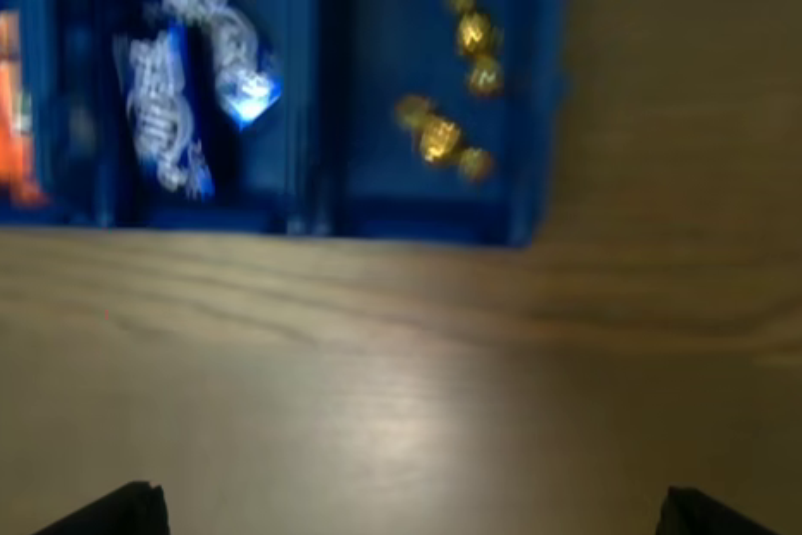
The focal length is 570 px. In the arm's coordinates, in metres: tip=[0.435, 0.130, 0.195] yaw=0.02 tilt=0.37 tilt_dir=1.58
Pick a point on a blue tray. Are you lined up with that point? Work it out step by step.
Blue tray: at (386, 219)
Going straight down, the gripper lands at: (422, 323)
Offset right in the image ≈ -0.020 m
Offset up in the image ≈ 0.054 m
Image right, in the arm's axes = (cos(yaw), sin(yaw)) = (cos(0.02), sin(0.02)) = (1.000, 0.020)
Image up, in the arm's axes = (-sin(yaw), cos(yaw)) = (-0.020, 1.000)
Move = offset right * image right + offset up * image up = -0.020 * (1.000, 0.020) + 0.054 * (-0.020, 1.000) = (-0.021, 0.054) m
New position = tip + move = (0.435, 0.130) + (-0.021, 0.054) = (0.414, 0.184) m
Length of the move = sqrt((-0.021)^2 + 0.054^2) = 0.058 m
Lined up (within 0.02 m)? 0.058 >= 0.02, so no
